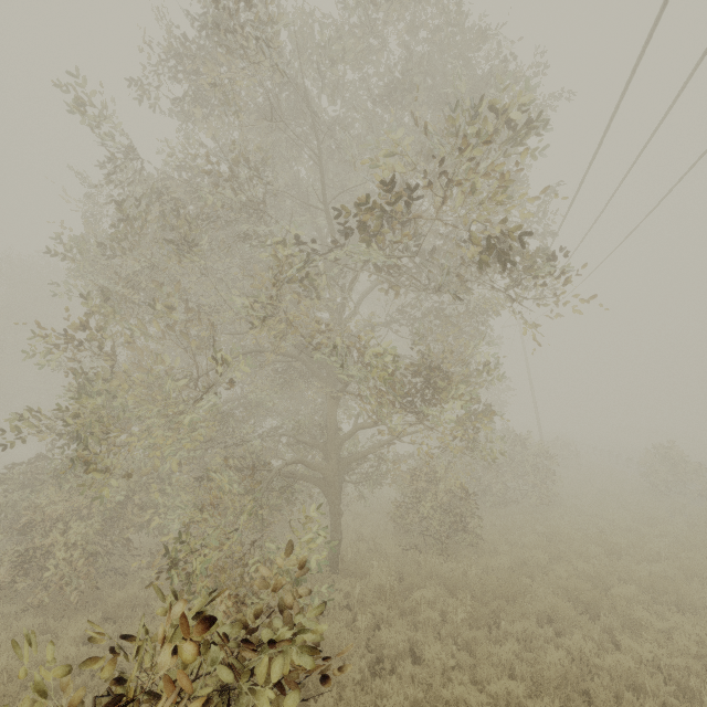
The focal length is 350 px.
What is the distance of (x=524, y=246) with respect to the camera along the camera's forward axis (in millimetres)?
4152

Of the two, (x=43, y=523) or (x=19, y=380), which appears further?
(x=19, y=380)

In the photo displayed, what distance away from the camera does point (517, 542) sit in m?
12.4

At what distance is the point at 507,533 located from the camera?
1260 centimetres

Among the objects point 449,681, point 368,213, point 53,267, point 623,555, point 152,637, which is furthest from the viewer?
point 53,267

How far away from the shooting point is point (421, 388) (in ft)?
25.5

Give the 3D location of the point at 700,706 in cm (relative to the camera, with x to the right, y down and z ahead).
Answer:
(572, 581, 582)

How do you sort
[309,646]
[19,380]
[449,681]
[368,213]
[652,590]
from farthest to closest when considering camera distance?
[19,380] → [652,590] → [449,681] → [368,213] → [309,646]

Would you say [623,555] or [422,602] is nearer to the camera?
[422,602]

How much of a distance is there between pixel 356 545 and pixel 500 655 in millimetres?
5641

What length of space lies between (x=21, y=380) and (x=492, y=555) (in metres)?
34.9

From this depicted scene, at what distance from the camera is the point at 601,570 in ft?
31.9

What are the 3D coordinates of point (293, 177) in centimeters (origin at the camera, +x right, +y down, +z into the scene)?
(-173, -507, 1016)

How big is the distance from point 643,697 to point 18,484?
1586cm

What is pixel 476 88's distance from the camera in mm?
8367

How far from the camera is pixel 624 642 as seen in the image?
6.68 meters

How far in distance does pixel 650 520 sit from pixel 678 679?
31.1 feet

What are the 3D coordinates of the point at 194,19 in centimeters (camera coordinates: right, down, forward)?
(-269, -566, 599)

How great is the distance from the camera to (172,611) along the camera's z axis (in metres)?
2.00

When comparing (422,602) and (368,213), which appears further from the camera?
(422,602)

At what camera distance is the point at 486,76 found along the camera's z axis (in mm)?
9641
